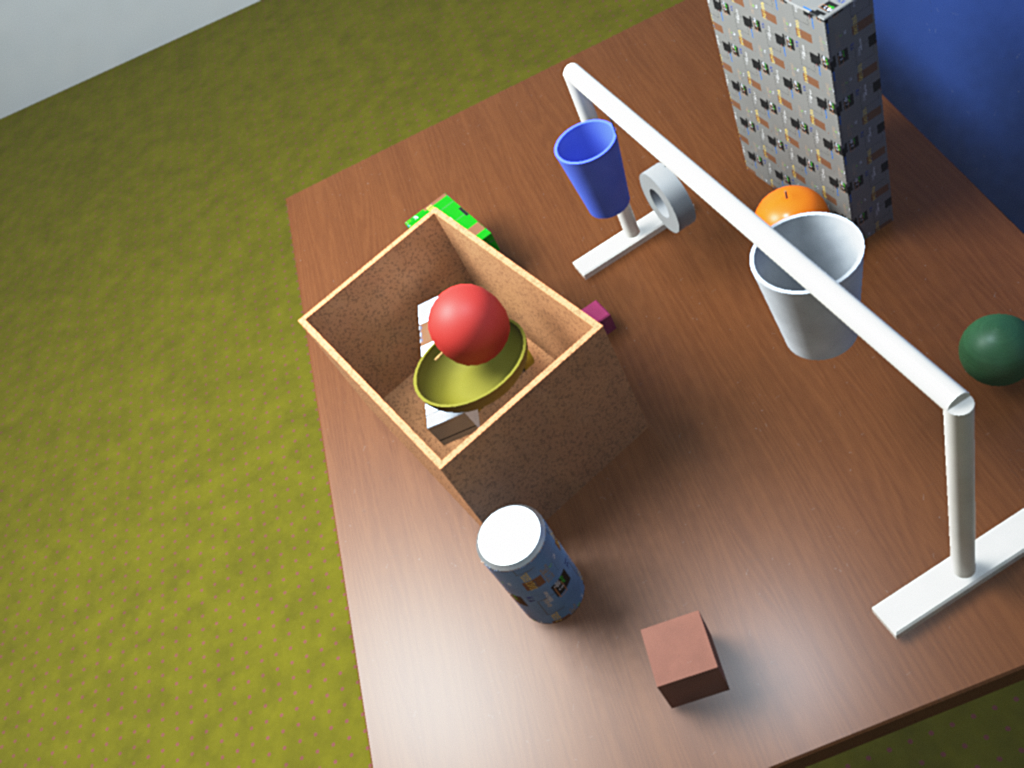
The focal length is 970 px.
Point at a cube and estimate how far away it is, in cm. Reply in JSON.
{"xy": [684, 659], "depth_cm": 80.4}
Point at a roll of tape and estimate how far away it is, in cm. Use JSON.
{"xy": [667, 197], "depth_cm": 89.3}
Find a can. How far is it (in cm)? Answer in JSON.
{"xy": [530, 563], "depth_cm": 83.8}
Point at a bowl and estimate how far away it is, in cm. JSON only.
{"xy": [470, 381], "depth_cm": 100.4}
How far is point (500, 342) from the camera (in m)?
0.959
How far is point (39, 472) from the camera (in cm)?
235.8
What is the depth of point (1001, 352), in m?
0.860
